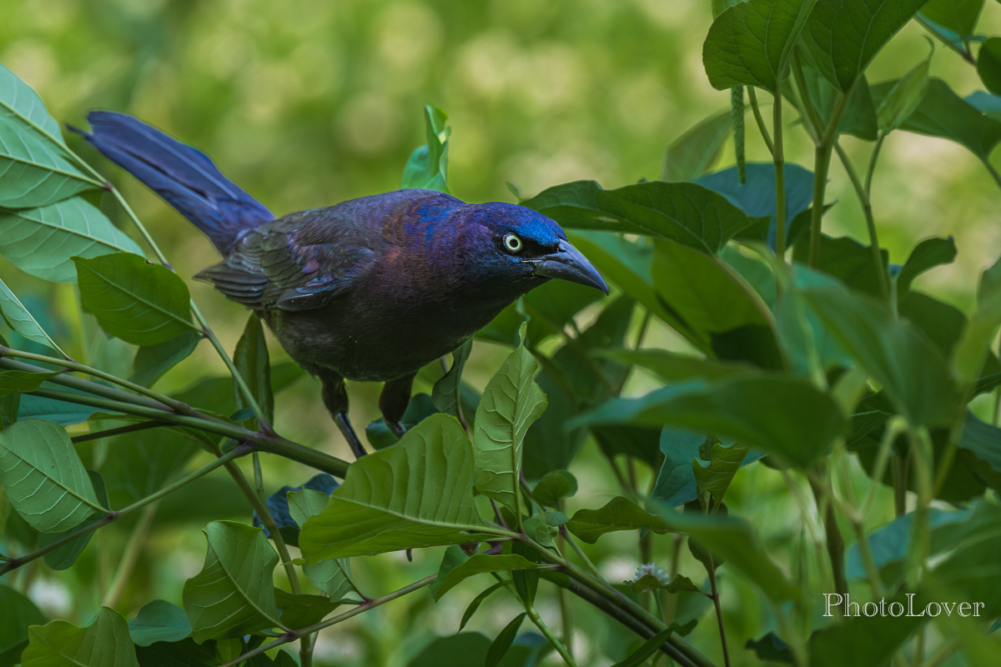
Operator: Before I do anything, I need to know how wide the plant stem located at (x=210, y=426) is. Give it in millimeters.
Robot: 5 mm
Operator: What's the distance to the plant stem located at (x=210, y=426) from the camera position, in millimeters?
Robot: 483 mm
